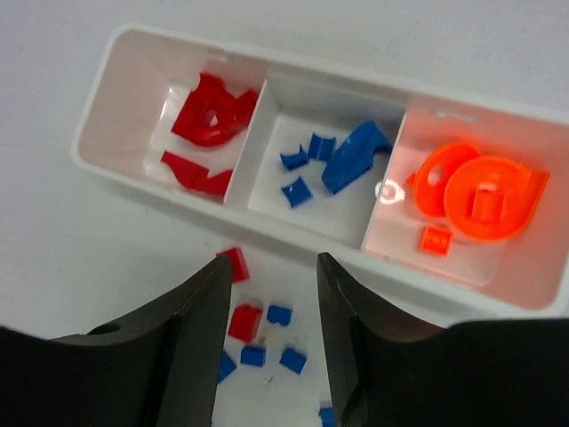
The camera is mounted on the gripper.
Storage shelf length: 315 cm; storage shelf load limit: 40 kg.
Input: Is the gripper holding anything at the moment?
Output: No, it looks empty.
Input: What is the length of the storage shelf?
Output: The storage shelf is 315 cm long.
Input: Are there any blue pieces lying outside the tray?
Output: Yes, there are several.
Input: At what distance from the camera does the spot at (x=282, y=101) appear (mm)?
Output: approx. 243mm
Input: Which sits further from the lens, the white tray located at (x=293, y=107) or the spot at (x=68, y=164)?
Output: the spot at (x=68, y=164)
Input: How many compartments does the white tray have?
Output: The white tray has three compartments.
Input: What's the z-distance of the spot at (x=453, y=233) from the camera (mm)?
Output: approx. 215mm
